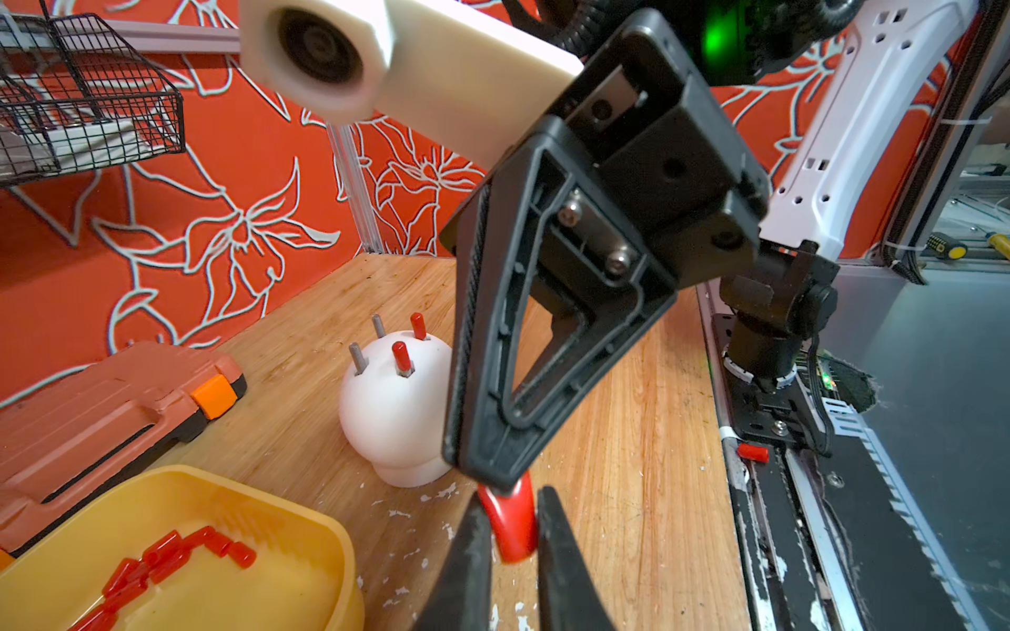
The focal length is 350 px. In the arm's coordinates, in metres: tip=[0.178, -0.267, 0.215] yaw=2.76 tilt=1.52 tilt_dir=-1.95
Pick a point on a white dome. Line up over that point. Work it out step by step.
White dome: at (391, 406)
Going straight down, the gripper lands at: (511, 505)
Gap right in the image ≈ -0.107 m
Gap up in the image ≈ 0.149 m
Image right, in the arm's axes = (cos(yaw), sin(yaw)) = (cos(2.76), sin(2.76)) = (-0.928, 0.372)
Image up, in the arm's axes = (-sin(yaw), cos(yaw)) = (-0.372, -0.928)
Move = gap right * image right + gap up * image up = -0.107 * (-0.928, 0.372) + 0.149 * (-0.372, -0.928) = (0.044, -0.178) m
New position = tip + move = (0.178, -0.267) + (0.044, -0.178) = (0.222, -0.445) m
Distance to move = sqrt(0.044^2 + (-0.178)^2) = 0.183 m
Lined up already (within 0.02 m)? 0.183 >= 0.02, so no
